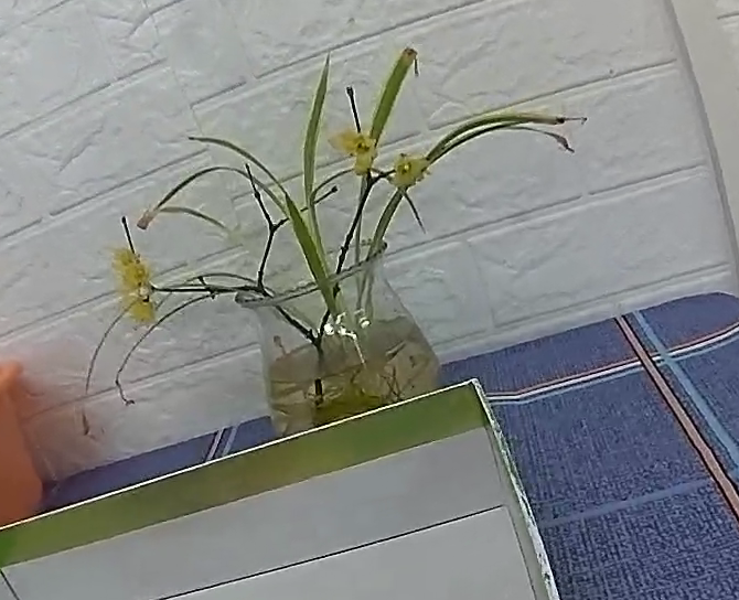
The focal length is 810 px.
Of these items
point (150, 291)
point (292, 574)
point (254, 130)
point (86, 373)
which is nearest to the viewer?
point (292, 574)

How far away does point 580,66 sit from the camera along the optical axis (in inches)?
21.57

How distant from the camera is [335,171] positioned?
0.571m

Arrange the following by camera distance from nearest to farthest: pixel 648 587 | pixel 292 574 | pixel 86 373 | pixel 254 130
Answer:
pixel 648 587 < pixel 292 574 < pixel 254 130 < pixel 86 373

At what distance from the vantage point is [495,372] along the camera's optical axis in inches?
22.34

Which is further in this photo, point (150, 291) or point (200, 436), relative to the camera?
point (200, 436)

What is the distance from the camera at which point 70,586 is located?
0.400 m

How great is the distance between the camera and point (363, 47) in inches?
21.89

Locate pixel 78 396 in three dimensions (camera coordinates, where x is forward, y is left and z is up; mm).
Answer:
(646, 238, -76)

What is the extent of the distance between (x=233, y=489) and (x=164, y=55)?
33.2 centimetres

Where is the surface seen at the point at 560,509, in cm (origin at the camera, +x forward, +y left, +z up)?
(37.9, -9.4, -9.6)

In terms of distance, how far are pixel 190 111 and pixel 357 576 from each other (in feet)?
1.169

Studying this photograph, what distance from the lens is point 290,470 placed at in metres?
0.385

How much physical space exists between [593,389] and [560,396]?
2.1 centimetres

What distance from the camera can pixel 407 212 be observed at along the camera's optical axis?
587 millimetres

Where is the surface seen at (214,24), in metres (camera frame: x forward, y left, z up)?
(0.556, 0.102, 0.198)

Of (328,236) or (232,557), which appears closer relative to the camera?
(232,557)

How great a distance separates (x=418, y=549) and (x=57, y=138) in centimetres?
41.0

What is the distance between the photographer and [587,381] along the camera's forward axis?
505 mm

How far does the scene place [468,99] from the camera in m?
0.561

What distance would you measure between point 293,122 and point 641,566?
0.384 metres

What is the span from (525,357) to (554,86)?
0.628 feet

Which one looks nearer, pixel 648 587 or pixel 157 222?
pixel 648 587
